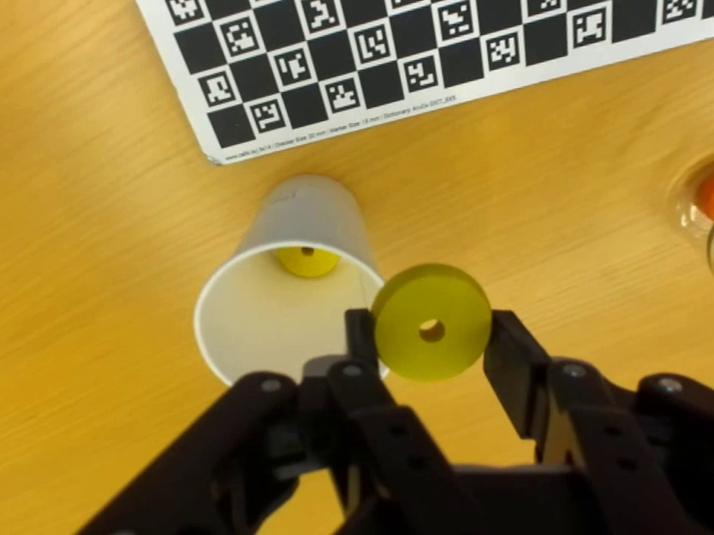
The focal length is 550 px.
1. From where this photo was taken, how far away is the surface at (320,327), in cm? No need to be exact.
28 centimeters
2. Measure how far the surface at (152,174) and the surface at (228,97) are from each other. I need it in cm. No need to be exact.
7 centimeters
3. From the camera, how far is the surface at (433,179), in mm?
308 millimeters
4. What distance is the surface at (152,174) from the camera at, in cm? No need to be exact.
30 centimeters
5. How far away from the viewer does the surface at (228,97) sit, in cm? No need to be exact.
27 centimeters
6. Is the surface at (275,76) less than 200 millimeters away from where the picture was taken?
no
